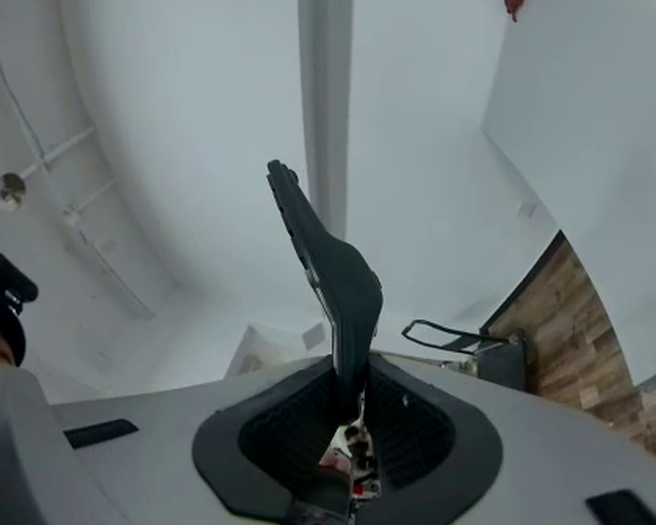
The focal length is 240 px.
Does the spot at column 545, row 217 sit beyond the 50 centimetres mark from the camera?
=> Yes
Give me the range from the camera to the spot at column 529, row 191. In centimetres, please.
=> 83 centimetres
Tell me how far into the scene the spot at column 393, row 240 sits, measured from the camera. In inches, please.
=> 48 inches
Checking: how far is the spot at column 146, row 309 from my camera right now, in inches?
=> 65 inches
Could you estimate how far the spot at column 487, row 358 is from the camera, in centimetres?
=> 122 centimetres
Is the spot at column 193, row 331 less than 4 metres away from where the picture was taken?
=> Yes
